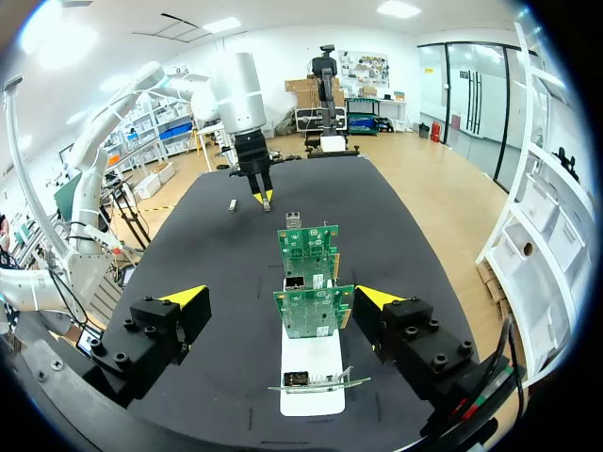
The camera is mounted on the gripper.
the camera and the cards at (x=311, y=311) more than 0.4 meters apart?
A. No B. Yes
A
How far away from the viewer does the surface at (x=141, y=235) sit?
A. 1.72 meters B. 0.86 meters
A
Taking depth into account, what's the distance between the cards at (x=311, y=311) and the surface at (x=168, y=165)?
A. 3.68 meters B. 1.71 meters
A
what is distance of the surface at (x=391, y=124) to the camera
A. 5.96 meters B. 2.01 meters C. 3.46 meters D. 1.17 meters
C
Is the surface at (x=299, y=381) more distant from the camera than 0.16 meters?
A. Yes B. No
B
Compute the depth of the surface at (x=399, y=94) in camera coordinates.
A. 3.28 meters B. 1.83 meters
A
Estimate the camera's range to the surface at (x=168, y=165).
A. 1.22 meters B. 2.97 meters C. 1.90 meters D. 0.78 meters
B
